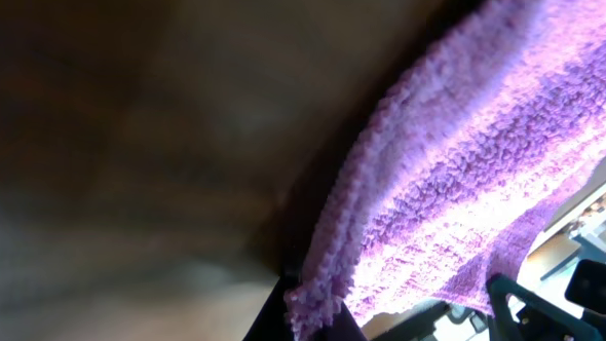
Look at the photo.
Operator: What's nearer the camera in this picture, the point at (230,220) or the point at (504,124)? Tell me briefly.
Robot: The point at (230,220), by the look of it.
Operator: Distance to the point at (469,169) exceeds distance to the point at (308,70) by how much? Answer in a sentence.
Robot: It's 7.0 cm farther away.
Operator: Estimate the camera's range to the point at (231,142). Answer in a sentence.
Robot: That's 4.7 cm.
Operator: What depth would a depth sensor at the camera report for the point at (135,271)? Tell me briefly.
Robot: Depth: 5.6 cm.
